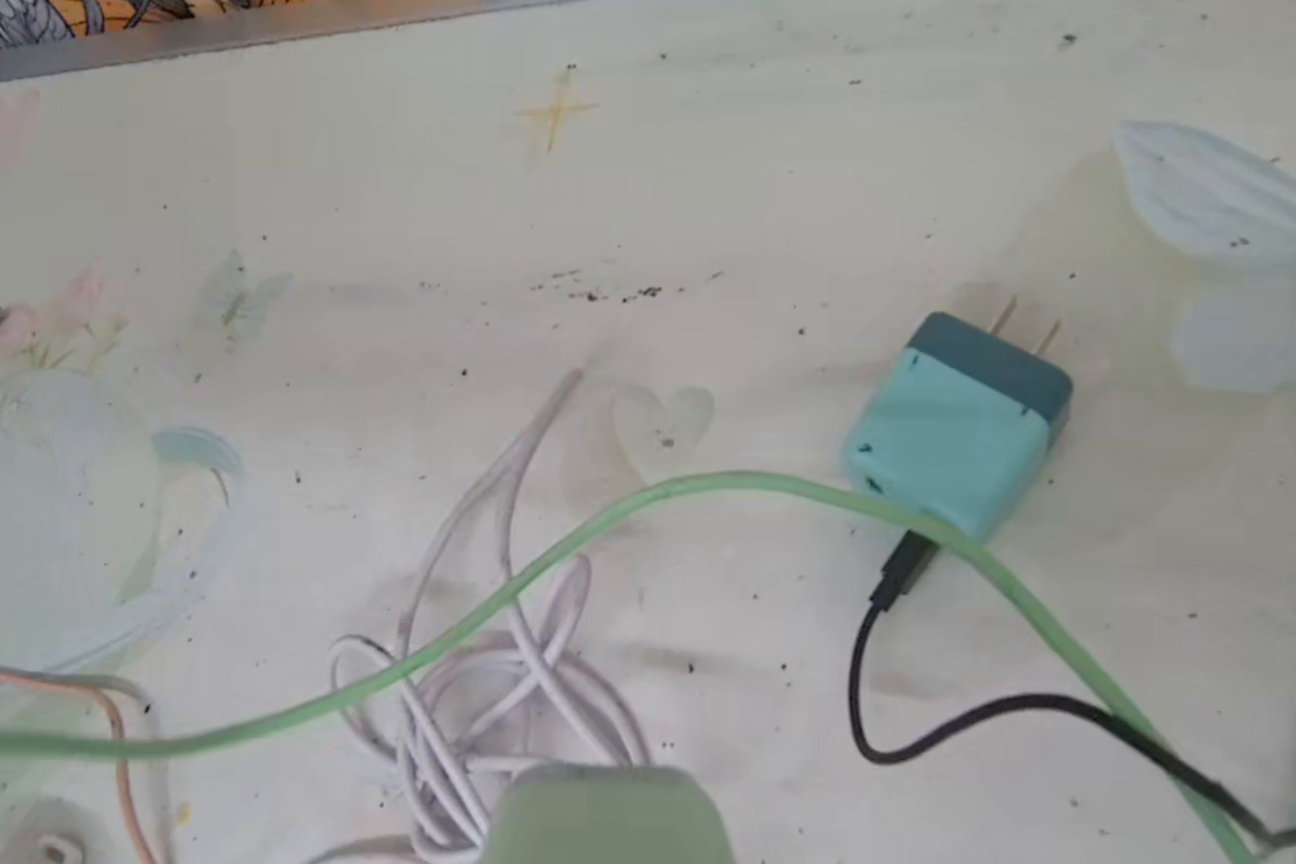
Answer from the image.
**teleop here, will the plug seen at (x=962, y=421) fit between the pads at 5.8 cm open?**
yes

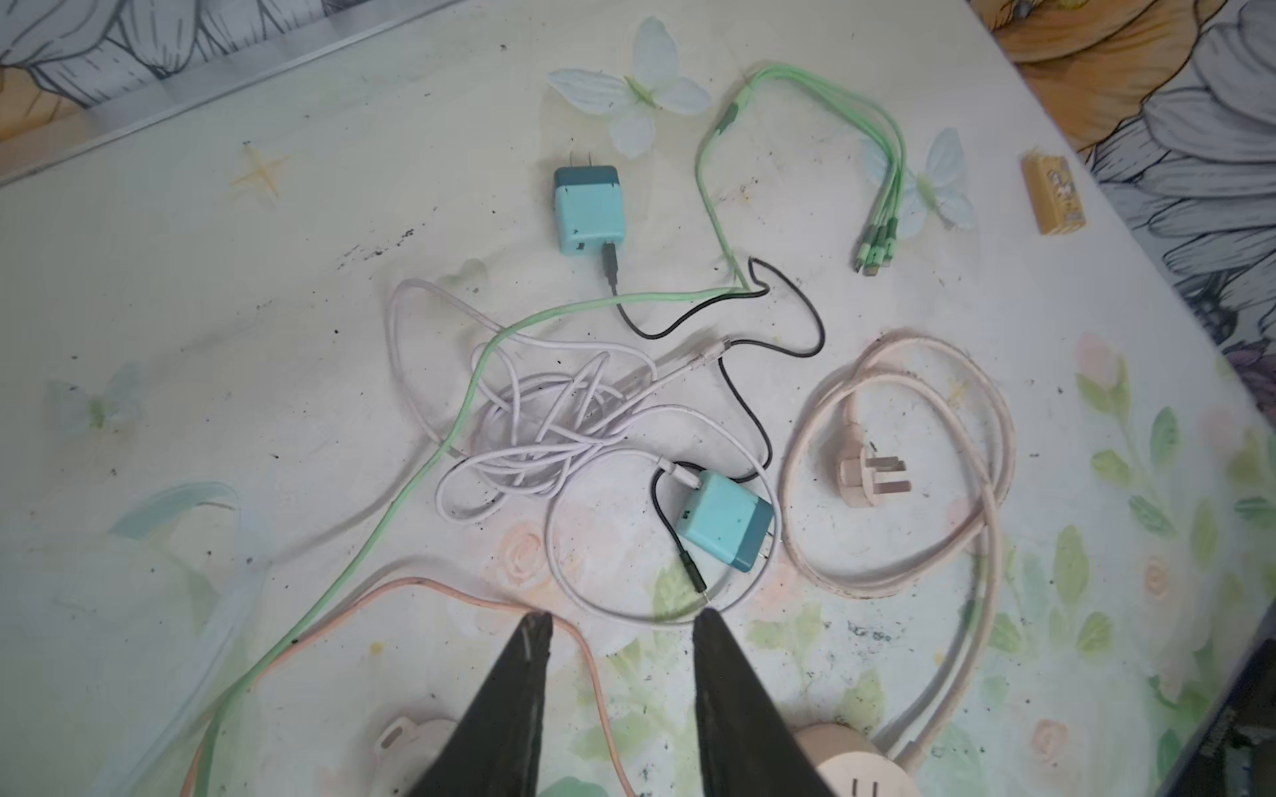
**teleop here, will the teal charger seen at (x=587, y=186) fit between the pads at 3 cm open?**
no

